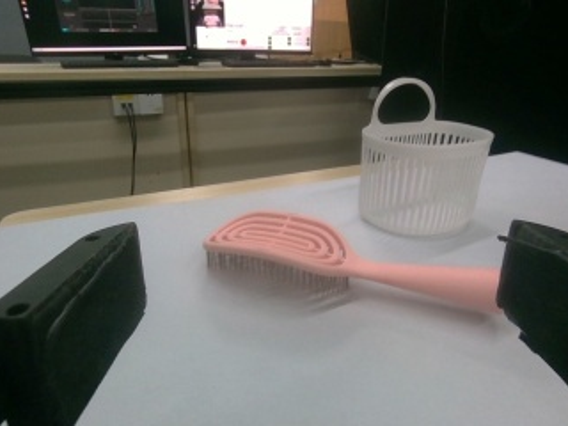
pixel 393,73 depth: 1.45 m
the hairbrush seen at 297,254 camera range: 0.28 m
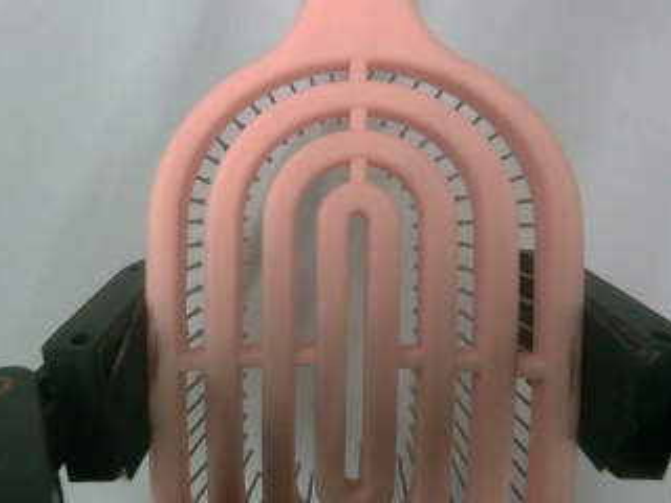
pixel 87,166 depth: 0.14 m
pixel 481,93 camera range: 0.08 m
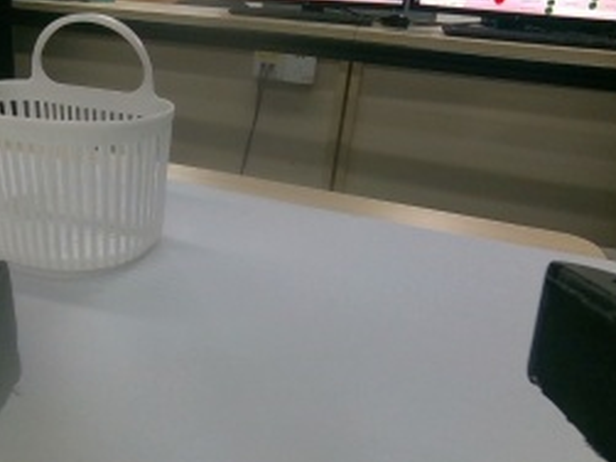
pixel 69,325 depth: 0.26 m
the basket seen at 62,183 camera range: 0.28 m
